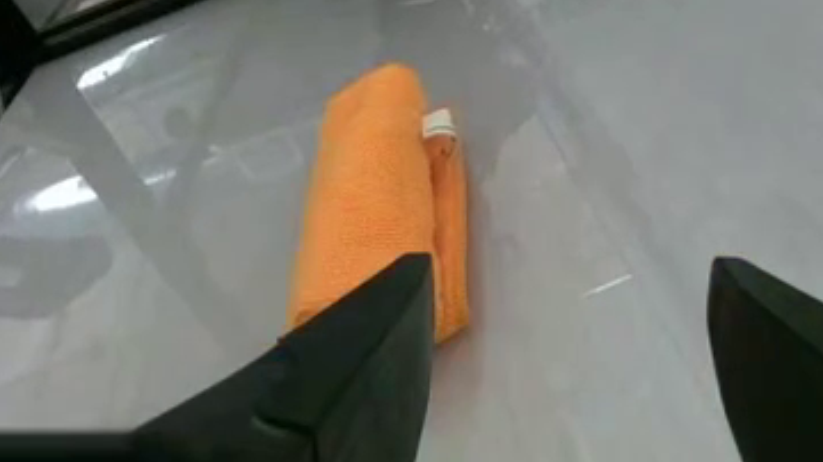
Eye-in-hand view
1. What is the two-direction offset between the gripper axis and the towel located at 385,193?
5.9 cm left, 6.2 cm down
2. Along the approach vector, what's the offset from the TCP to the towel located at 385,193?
17.3 cm
